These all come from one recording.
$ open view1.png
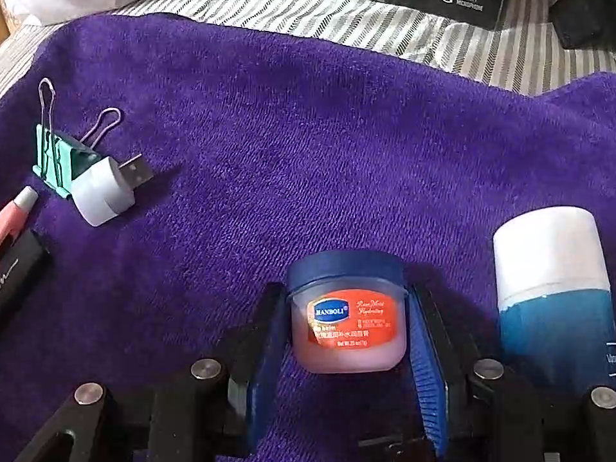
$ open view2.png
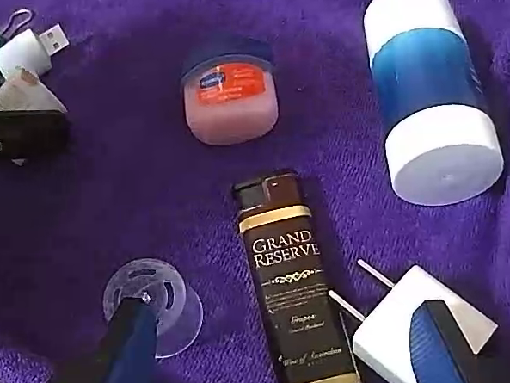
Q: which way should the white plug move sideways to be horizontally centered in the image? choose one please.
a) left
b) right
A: a
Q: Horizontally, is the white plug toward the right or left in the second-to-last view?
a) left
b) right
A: a
